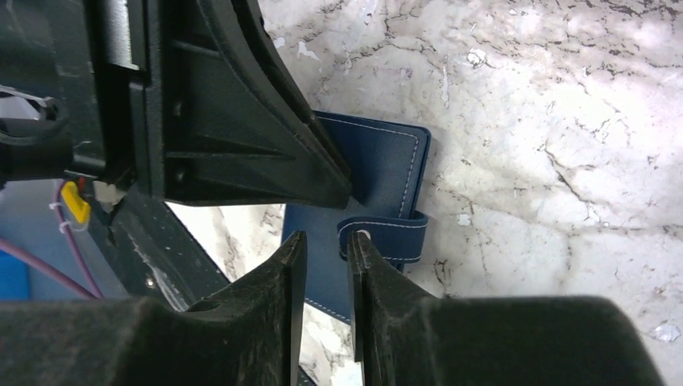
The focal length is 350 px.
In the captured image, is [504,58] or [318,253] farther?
[318,253]

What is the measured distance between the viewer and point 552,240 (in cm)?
14.5

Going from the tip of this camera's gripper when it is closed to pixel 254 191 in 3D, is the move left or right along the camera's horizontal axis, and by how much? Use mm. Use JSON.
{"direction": "left", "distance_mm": 33}

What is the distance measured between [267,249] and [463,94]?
15.8 centimetres

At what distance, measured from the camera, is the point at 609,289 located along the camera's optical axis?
136 millimetres

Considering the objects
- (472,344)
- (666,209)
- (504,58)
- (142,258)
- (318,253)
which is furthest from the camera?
(142,258)

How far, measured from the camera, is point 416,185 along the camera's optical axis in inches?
6.46

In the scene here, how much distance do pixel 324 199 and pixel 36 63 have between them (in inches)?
4.36

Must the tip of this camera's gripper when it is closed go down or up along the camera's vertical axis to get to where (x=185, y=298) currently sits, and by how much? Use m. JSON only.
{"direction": "down", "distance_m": 0.072}

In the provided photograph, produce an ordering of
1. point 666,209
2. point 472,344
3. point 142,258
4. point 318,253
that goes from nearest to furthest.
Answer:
point 472,344 → point 666,209 → point 318,253 → point 142,258

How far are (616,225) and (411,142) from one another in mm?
87

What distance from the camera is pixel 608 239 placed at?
0.134 metres

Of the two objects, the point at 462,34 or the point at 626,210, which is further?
the point at 462,34

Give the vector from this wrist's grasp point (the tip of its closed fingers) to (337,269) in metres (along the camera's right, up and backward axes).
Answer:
(0.003, -0.021, -0.037)

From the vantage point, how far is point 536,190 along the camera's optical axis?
14.6 cm

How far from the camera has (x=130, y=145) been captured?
0.422ft

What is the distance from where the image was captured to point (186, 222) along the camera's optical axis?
0.291 meters

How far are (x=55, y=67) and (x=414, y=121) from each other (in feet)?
0.454

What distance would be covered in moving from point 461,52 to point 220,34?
104mm

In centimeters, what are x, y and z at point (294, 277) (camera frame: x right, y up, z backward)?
(-1.3, -2.2, -9.3)

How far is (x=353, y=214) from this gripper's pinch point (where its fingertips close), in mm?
34

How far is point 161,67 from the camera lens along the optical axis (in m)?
0.107

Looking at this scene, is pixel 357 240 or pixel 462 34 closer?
pixel 357 240

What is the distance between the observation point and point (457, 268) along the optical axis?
168 millimetres

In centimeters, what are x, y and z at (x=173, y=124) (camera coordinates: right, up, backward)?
(-6.1, 2.6, -12.4)

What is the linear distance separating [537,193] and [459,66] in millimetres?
66

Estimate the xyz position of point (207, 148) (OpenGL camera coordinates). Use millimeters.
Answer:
(-53, 18, -134)
